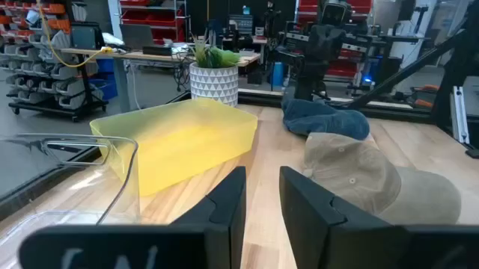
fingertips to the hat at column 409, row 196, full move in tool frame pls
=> Right by 21.5 cm, then down by 13.0 cm, then forward by 18.0 cm.
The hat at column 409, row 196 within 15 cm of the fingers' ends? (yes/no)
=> No.
